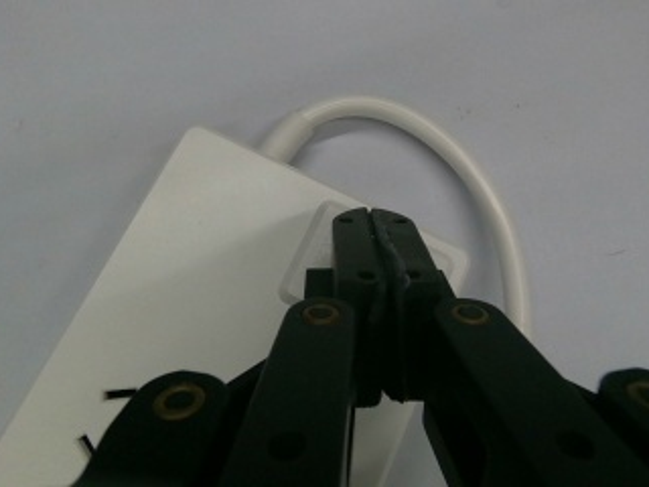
Find a power strip and give the pixel. (203, 295)
i need the depth for point (581, 254)
Use centimeters. Reply in plain English. Approximately 14.3 centimeters.
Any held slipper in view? No.
How do point (250, 153) and point (493, 173) compare, which is closer to the camera? Reply in plain English. Point (250, 153) is closer.
